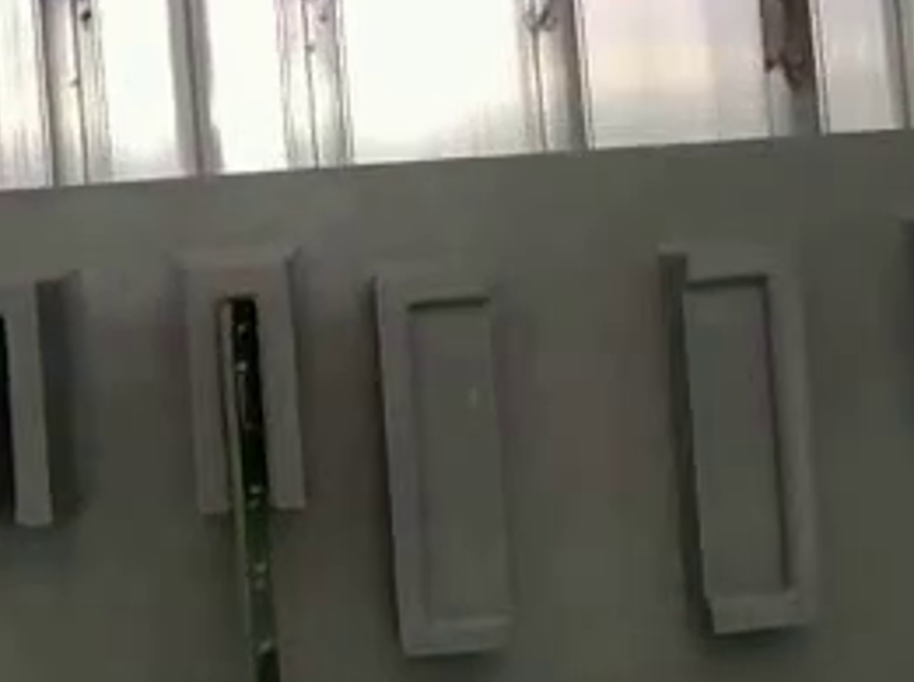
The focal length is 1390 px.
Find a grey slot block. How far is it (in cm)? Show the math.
Pixel: (737, 299)
Endpoints: (729, 247), (761, 630)
Size in the image = √((761 - 729)² + (630 - 247)²) = 384 px
True size ≈ 5.8 cm
Depth = focal length · true size / size in the image = 1390 · 5.8 / 384 = 21.0 cm
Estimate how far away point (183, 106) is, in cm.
23.0
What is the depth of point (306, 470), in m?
0.220
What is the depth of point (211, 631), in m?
0.219
